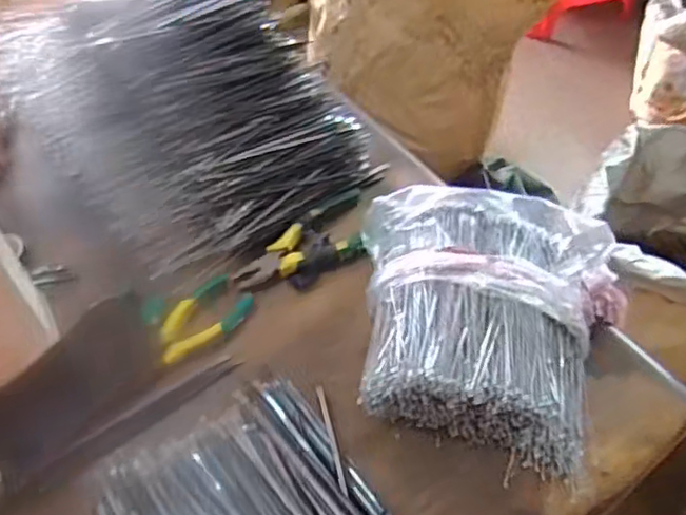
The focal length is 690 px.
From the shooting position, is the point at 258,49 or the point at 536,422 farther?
the point at 258,49

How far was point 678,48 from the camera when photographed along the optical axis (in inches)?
62.45

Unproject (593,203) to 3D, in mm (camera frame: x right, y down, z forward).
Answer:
(342, -74, 923)

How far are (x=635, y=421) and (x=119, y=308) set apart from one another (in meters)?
0.450

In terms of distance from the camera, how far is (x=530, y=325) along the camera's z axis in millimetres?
526

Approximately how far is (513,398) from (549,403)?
30 mm

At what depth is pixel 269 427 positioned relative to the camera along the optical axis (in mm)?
532

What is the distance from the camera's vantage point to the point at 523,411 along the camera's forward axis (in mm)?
483

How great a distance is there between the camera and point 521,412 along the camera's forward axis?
18.99 inches

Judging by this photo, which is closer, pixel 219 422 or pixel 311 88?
pixel 219 422

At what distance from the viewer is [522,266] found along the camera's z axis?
1.767 feet

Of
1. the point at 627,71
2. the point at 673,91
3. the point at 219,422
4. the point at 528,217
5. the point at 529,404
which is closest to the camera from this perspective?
the point at 529,404

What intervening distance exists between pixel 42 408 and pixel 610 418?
1.514 ft

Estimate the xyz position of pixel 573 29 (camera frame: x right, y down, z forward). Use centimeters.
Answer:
(69.8, -69.0, 205.1)

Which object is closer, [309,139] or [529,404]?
[529,404]

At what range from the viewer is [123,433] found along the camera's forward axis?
55.2cm

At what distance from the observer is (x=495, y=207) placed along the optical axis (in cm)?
57.6

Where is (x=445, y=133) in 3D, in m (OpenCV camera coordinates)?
(0.185, -0.224, 1.231)

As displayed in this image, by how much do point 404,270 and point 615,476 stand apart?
0.226 m

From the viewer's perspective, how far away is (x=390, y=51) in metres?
1.134

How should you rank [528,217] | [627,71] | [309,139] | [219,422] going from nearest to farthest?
[219,422]
[528,217]
[309,139]
[627,71]

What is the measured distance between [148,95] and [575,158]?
3.919 ft

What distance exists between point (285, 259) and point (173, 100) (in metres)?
0.179
